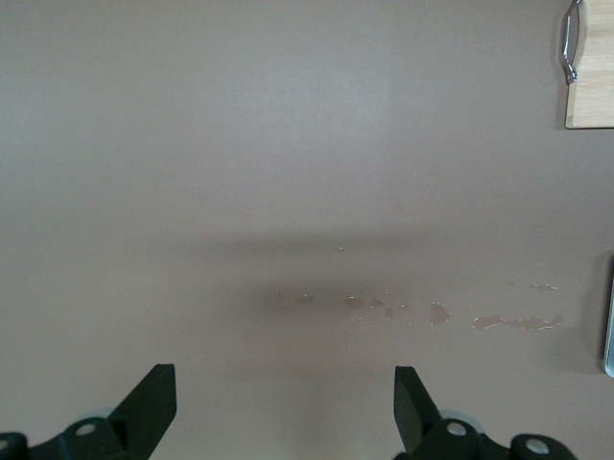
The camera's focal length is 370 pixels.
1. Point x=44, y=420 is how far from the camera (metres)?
0.621 metres
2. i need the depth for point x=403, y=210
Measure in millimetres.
547 millimetres
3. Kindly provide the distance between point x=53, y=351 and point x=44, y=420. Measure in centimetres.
13.0 centimetres
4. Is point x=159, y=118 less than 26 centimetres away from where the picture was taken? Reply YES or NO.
NO
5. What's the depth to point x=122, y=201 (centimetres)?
54.8 centimetres
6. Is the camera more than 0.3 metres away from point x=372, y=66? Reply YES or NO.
YES
